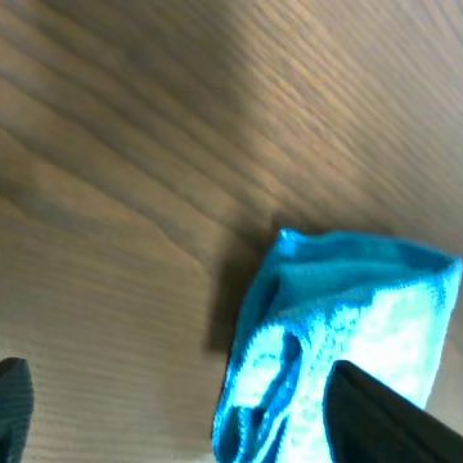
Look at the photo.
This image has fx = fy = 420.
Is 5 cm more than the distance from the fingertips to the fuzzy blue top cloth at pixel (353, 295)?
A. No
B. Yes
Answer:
A.
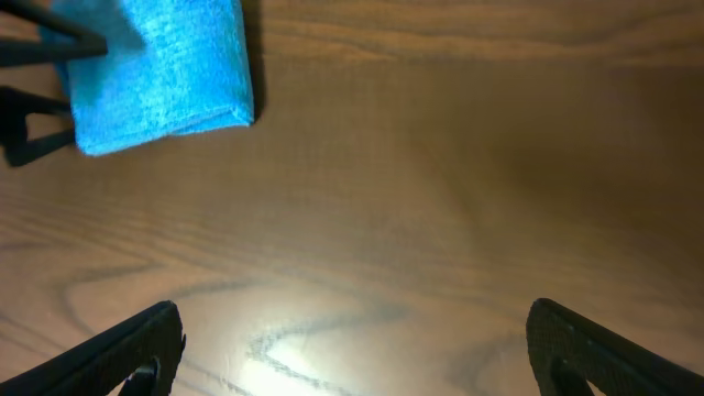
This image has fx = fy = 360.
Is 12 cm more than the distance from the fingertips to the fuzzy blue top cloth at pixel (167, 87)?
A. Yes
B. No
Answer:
B.
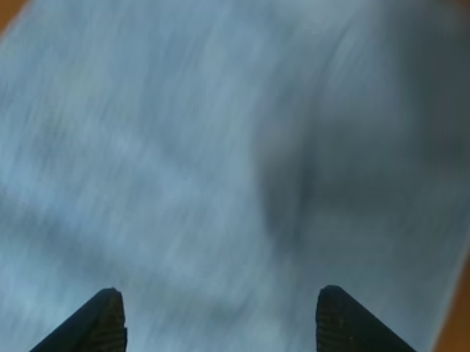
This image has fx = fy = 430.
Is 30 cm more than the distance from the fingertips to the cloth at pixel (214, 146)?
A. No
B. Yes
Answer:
B.
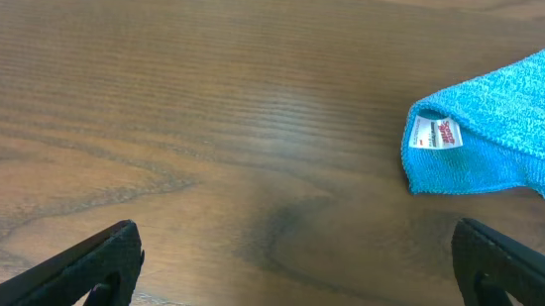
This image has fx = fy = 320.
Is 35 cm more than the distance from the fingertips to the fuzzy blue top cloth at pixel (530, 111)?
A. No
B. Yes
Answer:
B.
